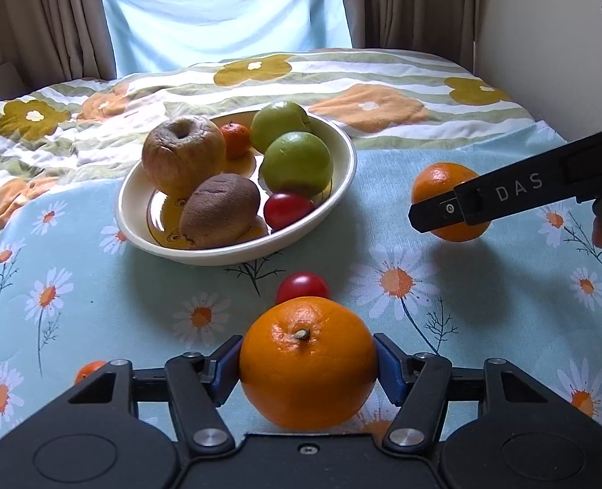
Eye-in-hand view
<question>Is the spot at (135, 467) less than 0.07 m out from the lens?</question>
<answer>Yes</answer>
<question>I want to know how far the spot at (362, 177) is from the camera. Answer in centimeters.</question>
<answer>Approximately 28.5 cm</answer>
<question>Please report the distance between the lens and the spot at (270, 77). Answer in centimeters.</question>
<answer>Approximately 92.3 cm</answer>
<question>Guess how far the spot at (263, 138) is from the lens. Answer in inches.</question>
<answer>Approximately 10.9 in</answer>
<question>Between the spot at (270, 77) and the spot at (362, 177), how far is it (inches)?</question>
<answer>Approximately 31.3 in</answer>
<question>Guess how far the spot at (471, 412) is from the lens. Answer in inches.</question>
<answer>Approximately 5.6 in</answer>
